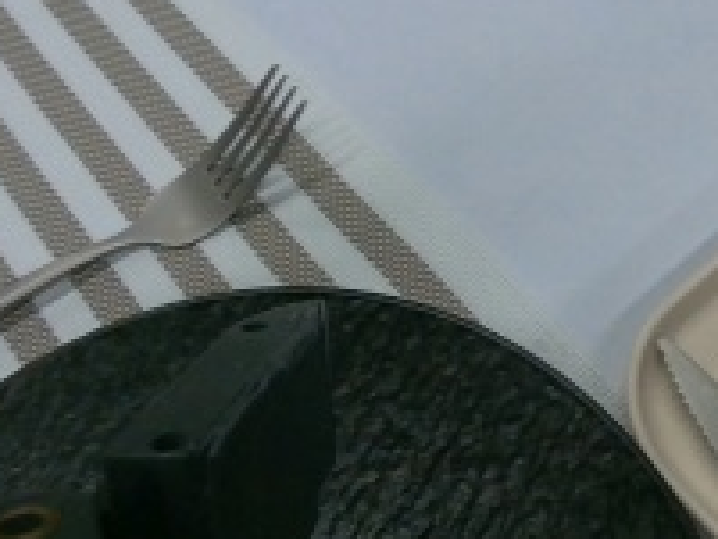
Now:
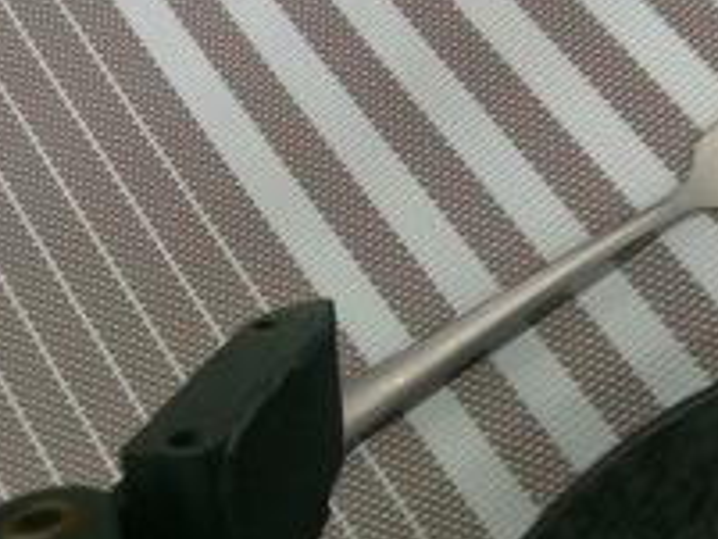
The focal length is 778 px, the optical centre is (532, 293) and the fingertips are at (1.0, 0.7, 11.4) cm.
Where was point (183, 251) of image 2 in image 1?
out of view
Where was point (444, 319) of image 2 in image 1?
out of view
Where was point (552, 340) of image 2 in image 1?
[15, 342]
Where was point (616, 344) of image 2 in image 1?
[63, 343]
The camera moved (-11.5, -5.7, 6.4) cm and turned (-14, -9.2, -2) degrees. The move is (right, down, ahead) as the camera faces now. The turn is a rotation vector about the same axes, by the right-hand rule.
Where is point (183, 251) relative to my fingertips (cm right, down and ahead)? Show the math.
Same point in image 1: out of view, so can't triangulate
Estimated depth ≈ 19.1 cm
Right of the camera = (x − centre x) × depth ÷ focal length = (183 − 532) × 19.1 ÷ 778 = -8.6 cm
Down from the camera = (y − centre y) × depth ÷ focal length = (251 − 293) × 19.1 ÷ 778 = -1.0 cm
Offset = (right, down, depth) − fingertips = (-8.6, -1.0, 19.1) − (1.0, 0.7, 11.4) = (-9.6, -1.7, 7.7) cm
If I closed now, would that point be between the fingertips? no
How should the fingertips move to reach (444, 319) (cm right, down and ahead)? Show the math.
Same point in image 1: out of view, so can't triangulate
Estimated depth ≈ 17.8 cm
Right of the camera = (x − centre x) × depth ÷ focal length = (444 − 532) × 17.8 ÷ 778 = -2.0 cm
Down from the camera = (y − centre y) × depth ÷ focal length = (319 − 293) × 17.8 ÷ 778 = 0.6 cm
Offset = (right, down, depth) − fingertips = (-2.0, 0.6, 17.8) − (1.0, 0.7, 11.4) = (-3.0, -0.1, 6.4) cm
If I closed now, would that point be between the fingertips? no
